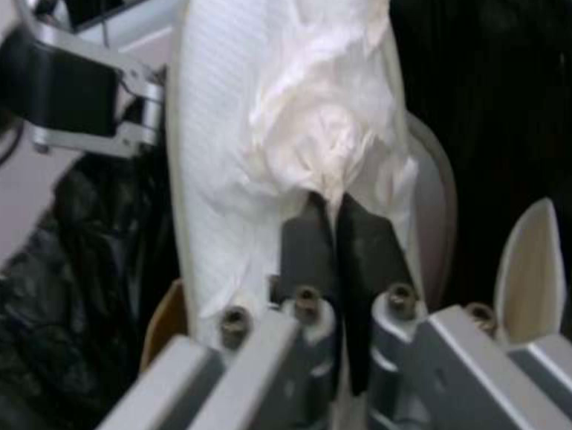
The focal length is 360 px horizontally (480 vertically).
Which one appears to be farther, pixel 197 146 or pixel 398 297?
pixel 197 146

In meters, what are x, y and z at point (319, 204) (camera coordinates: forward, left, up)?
(0.126, -0.012, 0.003)

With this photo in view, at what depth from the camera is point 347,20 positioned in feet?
0.50

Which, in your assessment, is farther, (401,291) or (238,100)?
(238,100)

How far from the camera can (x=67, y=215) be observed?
0.21 metres

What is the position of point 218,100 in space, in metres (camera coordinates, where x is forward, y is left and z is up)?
(0.170, 0.031, 0.040)

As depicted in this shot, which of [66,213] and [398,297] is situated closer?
[398,297]

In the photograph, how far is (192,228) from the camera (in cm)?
17.5

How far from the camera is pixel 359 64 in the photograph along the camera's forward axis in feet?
0.49

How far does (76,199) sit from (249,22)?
128 mm

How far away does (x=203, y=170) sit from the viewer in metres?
0.17

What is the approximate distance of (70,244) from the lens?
20.5 centimetres

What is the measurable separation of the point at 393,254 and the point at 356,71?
6.9cm

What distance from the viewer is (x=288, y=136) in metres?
0.14

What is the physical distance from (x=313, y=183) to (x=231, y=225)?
0.05 meters

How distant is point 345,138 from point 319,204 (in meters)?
0.02

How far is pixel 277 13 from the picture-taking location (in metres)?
0.16

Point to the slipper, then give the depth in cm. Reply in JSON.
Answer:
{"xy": [229, 93], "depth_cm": 16.6}

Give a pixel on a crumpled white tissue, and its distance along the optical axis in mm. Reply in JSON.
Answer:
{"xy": [319, 114], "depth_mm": 141}
